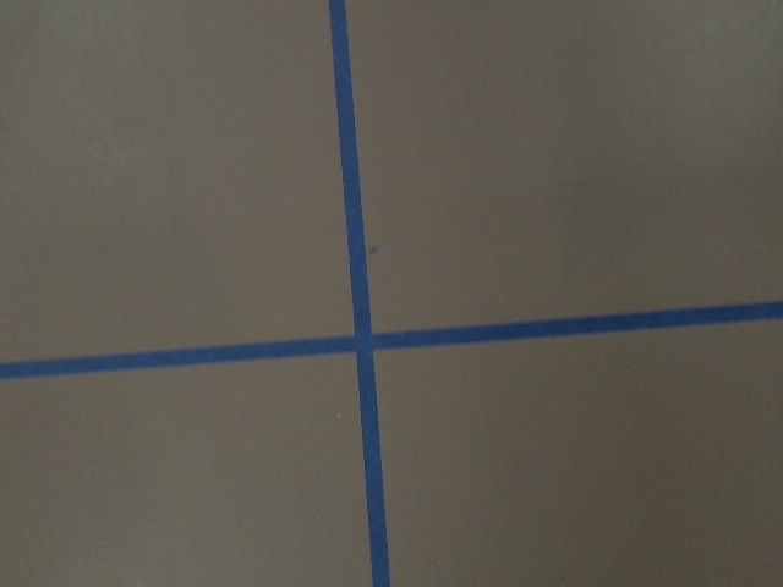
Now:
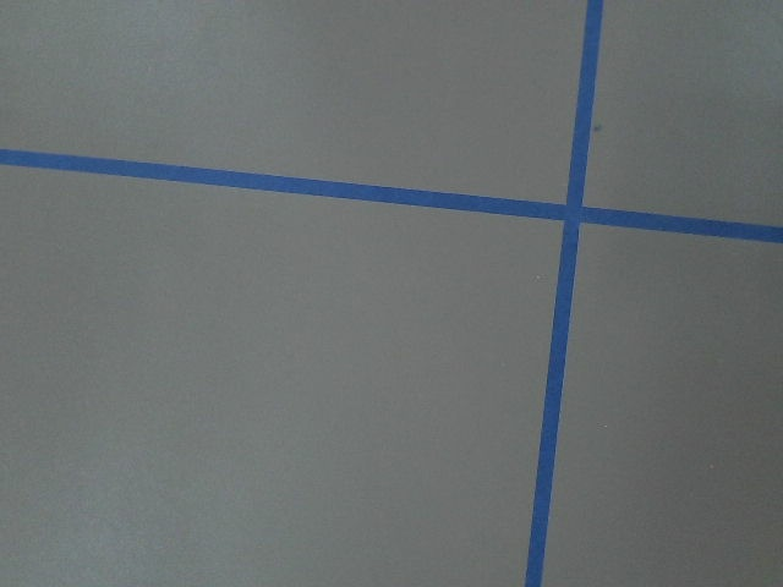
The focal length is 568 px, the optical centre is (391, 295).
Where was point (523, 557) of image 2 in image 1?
out of view
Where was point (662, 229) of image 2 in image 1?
[459, 342]
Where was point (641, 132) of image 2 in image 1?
[417, 246]
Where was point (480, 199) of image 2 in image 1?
[265, 346]
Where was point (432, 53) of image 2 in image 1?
[190, 204]
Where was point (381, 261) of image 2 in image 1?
[173, 430]
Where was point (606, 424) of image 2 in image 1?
[441, 564]
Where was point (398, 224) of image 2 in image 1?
[185, 388]
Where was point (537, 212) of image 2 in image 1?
[326, 348]
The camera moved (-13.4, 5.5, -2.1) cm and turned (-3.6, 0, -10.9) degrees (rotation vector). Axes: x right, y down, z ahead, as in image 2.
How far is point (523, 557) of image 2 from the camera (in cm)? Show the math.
In image 1: out of view, so can't triangulate
Estimated depth ≈ 35.9 cm
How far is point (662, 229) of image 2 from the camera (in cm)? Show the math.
In image 1: (459, 342)
Lens distortion: small
With the camera's turn undone = (459, 342) rotated by (3.6, 0, 10.9) degrees = (452, 318)
Disparity in x = 452 - 662 = -210 px
Pixels from centre = 452 - 391 = 61 px
Depth = (focal length · move right - pixels from centre · move ahead) / disparity = (568 · (-13.4) - 61 · (-2.1)) / (-210) = (-7611.2 - (-128.1)) / (-210) = -7483.1 / (-210) = 35.6 cm
